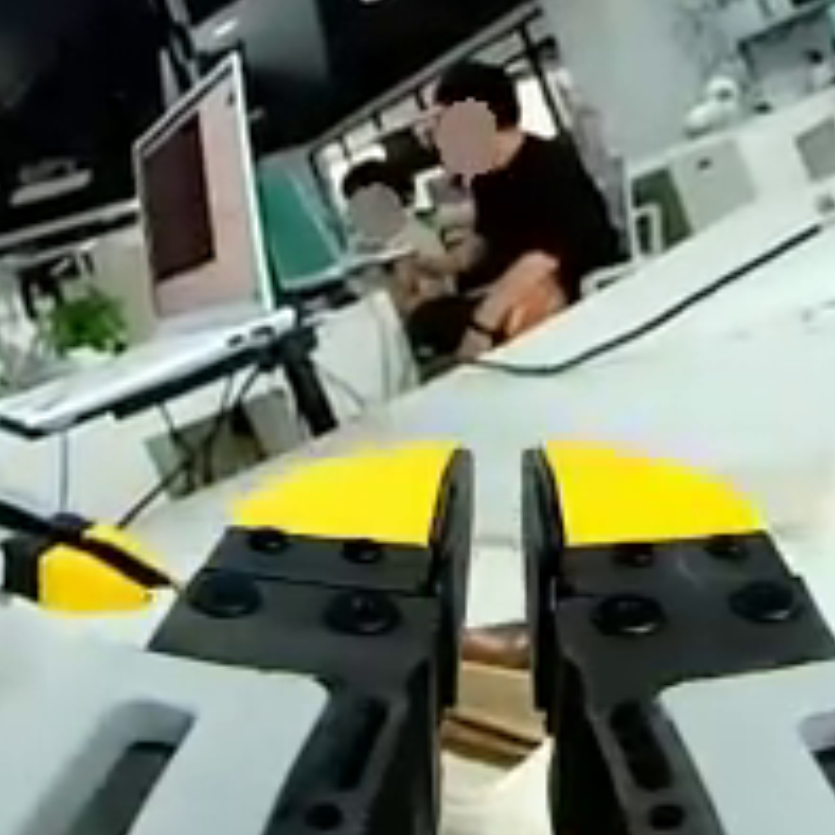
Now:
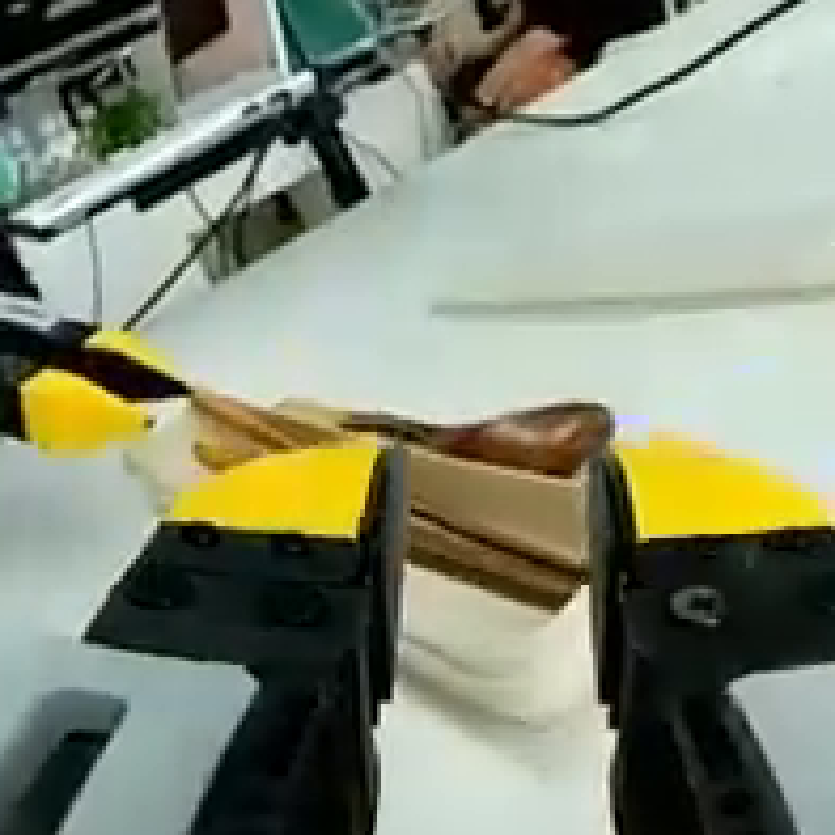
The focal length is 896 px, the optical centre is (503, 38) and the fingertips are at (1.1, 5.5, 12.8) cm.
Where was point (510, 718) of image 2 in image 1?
out of view
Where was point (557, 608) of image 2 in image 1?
[520, 762]
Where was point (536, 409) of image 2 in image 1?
[500, 623]
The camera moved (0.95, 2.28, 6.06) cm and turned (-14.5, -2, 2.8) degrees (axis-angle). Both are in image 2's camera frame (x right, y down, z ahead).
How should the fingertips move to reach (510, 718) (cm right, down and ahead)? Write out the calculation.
Same point in image 1: out of view, so can't triangulate
Depth by eye: about 13.6 cm
Right of the camera: about 0.1 cm
Down from the camera: about 13.1 cm
From the fingertips = (right, down, depth) - fingertips = (0.1, 13.1, 13.6) - (1.1, 5.5, 12.8) = (-1.0, 7.6, 0.8) cm
Between the fingers? no
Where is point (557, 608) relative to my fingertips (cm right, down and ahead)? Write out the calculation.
Same point in image 1: (520, 762)
Lens distortion: too large to triangulate
Depth by eye: about 16.2 cm
Right of the camera: about 1.1 cm
Down from the camera: about 12.1 cm
From the fingertips = (right, down, depth) - fingertips = (1.1, 12.1, 16.2) - (1.1, 5.5, 12.8) = (0.0, 6.6, 3.4) cm
Between the fingers? no
